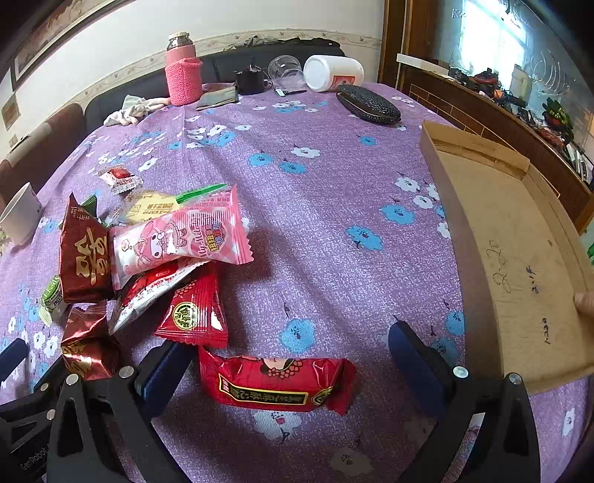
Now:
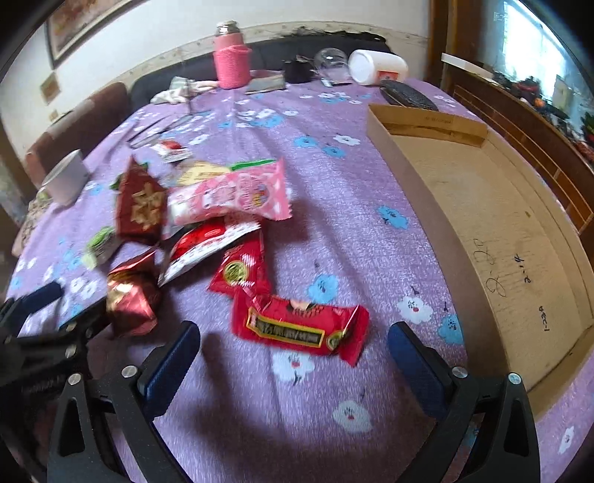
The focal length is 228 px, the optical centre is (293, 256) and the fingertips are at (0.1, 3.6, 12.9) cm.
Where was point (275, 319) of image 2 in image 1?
[250, 387]
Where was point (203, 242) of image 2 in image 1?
[153, 283]
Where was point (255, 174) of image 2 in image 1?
[206, 210]
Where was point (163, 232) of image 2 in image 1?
[114, 281]
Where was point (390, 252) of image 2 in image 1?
[367, 280]
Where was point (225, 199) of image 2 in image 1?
[176, 245]
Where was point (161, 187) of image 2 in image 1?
[105, 230]
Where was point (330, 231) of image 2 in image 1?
[297, 263]
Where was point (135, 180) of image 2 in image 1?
[76, 226]
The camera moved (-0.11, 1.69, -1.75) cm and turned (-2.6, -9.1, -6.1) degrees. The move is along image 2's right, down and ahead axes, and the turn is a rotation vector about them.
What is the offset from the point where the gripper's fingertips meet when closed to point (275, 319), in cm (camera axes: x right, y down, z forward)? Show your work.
Same point in image 1: (250, 387)
Lens distortion: too large to triangulate
Estimated depth ~ 9.9 cm
Right of the camera = (x - centre x) * depth / focal length = (275 - 293) * 9.9 / 228 = -0.8 cm
Down from the camera = (y - centre y) * depth / focal length = (319 - 256) * 9.9 / 228 = 2.7 cm
Offset = (right, down, depth) - fingertips = (-0.8, 2.7, 9.9) - (0.1, 3.6, 12.9) = (-0.9, -0.9, -3.0) cm
Between the fingers? maybe
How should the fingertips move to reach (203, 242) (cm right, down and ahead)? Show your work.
Same point in image 1: (153, 283)
Lens distortion: too large to triangulate
Estimated depth ~ 13.4 cm
Right of the camera ~ -5.6 cm
Down from the camera ~ -0.9 cm
Offset = (right, down, depth) - fingertips = (-5.6, -0.9, 13.4) - (0.1, 3.6, 12.9) = (-5.7, -4.5, 0.5) cm
Between the fingers? no
